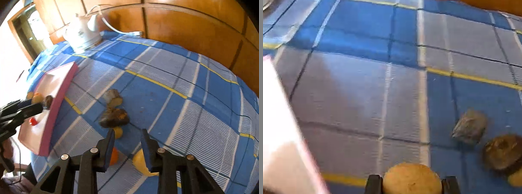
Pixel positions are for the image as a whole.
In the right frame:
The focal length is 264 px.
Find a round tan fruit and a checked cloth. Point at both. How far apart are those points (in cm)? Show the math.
Round tan fruit: pixel (412, 191), depth ≈ 10.1 cm
Checked cloth: pixel (455, 39), depth ≈ 37.6 cm
Offset across the image ≈ 15.8 cm
Depth offset = 37.6 - 10.1 = 27.5 cm
Straight-line distance = √(offset across the image² + depth offset²) = √(15.8² + 27.5²) = 31.7 cm
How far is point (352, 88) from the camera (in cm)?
26.9
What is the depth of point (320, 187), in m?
0.163
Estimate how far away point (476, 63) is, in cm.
34.6
